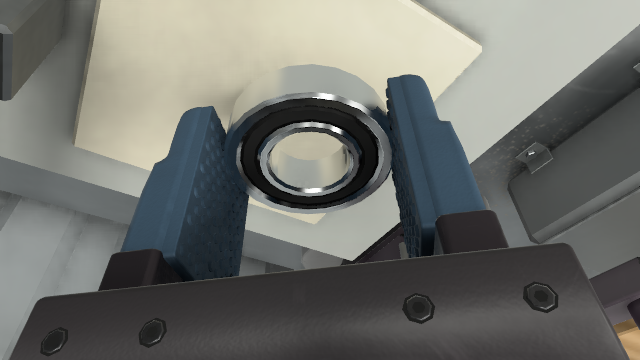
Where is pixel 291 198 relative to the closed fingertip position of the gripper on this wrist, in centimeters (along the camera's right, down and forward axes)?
(-0.6, 2.0, 0.5)

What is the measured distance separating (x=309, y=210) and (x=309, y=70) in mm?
50

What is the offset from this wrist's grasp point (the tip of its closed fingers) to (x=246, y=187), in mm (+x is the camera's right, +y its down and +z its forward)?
(-21, 16, -1)

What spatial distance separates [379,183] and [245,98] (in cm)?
5.0

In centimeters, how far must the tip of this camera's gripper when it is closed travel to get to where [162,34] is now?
9.6

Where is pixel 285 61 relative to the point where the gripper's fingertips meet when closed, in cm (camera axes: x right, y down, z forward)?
(-1.3, -4.2, 5.8)

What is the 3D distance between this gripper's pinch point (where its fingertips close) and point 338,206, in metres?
0.026

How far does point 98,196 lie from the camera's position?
0.455 metres

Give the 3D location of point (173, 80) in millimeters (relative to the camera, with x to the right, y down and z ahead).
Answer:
(-71, -49, 195)

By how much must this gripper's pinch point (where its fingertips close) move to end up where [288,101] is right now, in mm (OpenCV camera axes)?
(-5, -7, -26)

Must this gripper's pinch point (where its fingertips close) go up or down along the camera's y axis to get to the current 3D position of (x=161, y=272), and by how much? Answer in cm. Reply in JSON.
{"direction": "down", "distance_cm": 3.3}

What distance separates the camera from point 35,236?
0.441 meters

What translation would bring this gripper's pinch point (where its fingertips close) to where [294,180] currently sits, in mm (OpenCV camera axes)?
(-5, 14, 2)

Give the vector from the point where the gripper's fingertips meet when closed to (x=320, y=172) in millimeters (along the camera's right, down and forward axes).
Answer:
(3, 11, 6)

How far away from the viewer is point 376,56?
0.617 ft

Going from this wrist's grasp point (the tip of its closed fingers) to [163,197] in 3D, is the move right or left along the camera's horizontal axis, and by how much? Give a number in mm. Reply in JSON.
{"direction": "left", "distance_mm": 34}

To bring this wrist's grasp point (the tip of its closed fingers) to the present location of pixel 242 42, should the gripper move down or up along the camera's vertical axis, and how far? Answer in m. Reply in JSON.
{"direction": "up", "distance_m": 0.049}

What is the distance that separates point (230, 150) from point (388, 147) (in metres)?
0.046

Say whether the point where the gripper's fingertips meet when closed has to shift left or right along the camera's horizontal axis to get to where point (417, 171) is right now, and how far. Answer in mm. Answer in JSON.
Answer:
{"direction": "right", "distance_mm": 25}

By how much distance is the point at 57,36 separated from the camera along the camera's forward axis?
0.179 m
